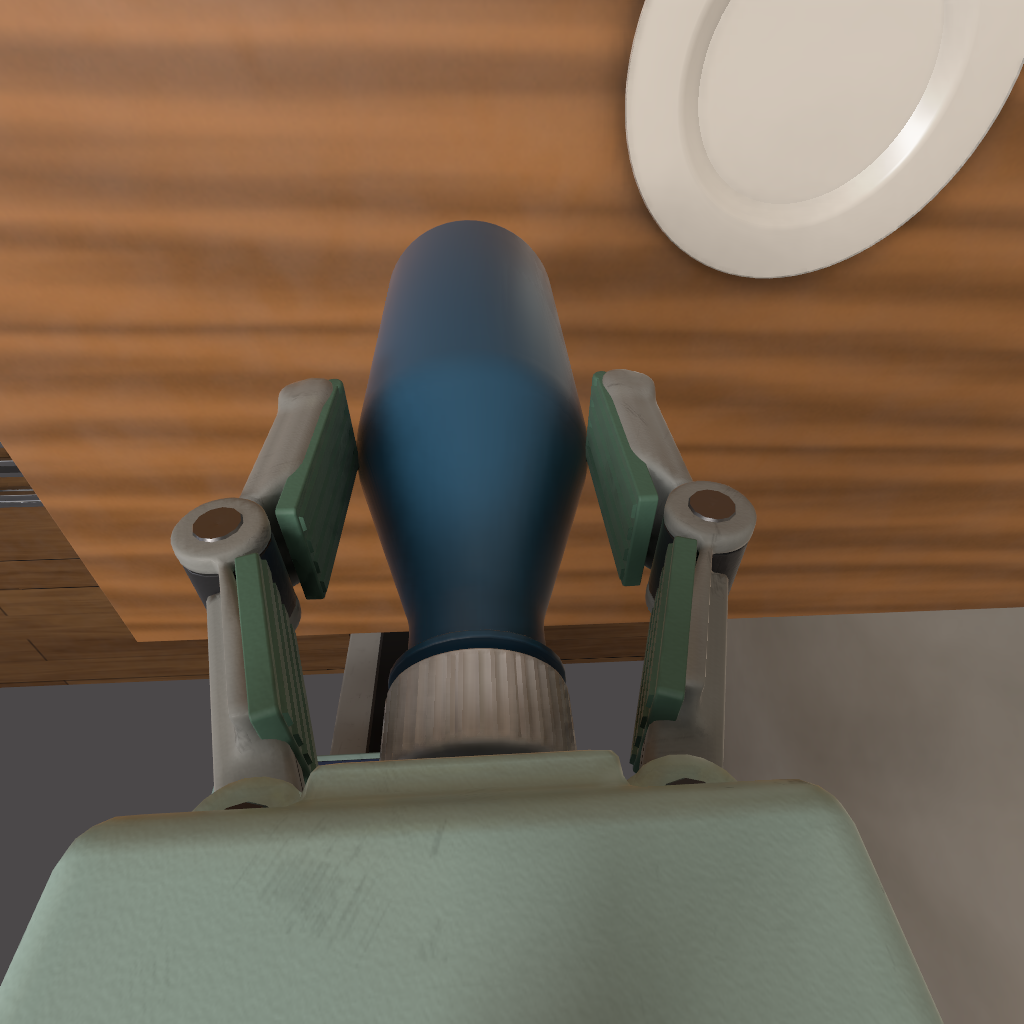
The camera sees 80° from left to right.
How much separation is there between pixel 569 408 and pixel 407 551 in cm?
5.3

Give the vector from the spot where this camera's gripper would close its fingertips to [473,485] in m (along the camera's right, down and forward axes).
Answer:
(0.001, 0.009, -0.015)

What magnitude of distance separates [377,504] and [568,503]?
0.139 ft

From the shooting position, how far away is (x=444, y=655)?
0.319 ft

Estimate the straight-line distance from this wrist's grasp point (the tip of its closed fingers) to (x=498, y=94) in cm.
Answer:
30.6

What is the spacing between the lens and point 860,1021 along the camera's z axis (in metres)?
0.043

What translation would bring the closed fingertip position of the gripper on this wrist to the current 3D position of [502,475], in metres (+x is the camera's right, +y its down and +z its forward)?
(0.007, 0.006, -0.013)

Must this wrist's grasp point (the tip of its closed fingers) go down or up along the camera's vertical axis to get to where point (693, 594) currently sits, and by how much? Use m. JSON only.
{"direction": "down", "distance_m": 0.026}

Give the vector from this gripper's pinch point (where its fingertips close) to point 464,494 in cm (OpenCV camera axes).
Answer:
(0.0, 1.0, -1.6)

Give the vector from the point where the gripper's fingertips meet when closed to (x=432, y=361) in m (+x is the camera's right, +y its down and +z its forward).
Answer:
(-0.009, -0.020, 0.002)

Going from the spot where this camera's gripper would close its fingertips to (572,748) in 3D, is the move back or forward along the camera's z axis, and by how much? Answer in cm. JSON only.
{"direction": "back", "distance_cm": 3.9}

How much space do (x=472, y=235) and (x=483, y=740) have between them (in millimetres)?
161

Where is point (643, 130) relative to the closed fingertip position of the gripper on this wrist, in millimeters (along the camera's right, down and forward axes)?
(84, -205, 213)

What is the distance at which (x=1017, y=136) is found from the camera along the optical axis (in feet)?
1.225

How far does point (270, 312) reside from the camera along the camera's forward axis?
42.3cm

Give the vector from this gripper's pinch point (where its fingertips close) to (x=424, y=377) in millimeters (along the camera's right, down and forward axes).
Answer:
(-10, -16, 0)

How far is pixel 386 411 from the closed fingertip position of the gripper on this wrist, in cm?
2.1

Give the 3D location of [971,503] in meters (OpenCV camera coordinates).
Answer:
(0.443, -0.008, 0.586)

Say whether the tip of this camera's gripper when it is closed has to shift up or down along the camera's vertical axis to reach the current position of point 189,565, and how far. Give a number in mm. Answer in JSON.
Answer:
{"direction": "down", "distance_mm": 22}

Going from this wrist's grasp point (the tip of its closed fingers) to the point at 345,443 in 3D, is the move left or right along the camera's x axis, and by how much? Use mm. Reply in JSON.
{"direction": "left", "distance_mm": 28}
